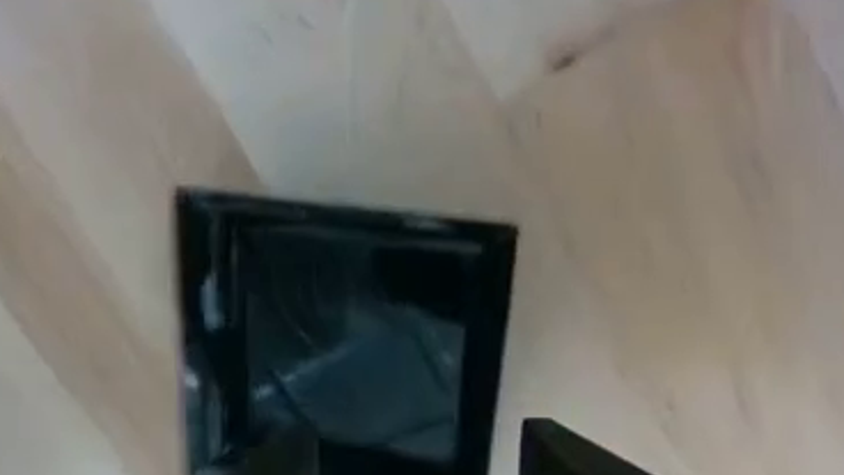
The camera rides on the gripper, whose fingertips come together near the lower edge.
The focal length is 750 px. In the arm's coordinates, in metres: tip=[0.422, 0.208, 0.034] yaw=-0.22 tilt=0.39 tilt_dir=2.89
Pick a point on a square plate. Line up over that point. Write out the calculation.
Square plate: at (349, 366)
Where the gripper would land: (491, 375)
Gap right in the picture ≈ -0.027 m
Gap up in the picture ≈ -0.002 m
Picture right, in the arm's axes = (cos(yaw), sin(yaw)) = (cos(-0.22), sin(-0.22)) = (0.976, -0.218)
Picture up, in the arm's axes = (-sin(yaw), cos(yaw)) = (0.218, 0.976)
Move = gap right × picture right + gap up × picture up = -0.027 × (0.976, -0.218) + (-0.002) × (0.218, 0.976) = (-0.027, 0.004) m
New position = tip + move = (0.422, 0.208) + (-0.027, 0.004) = (0.395, 0.212) m
Distance to move = √((-0.027)² + 0.004²) = 0.027 m
Lined up before moving (within 0.02 m)? 0.027 ≥ 0.02, so no
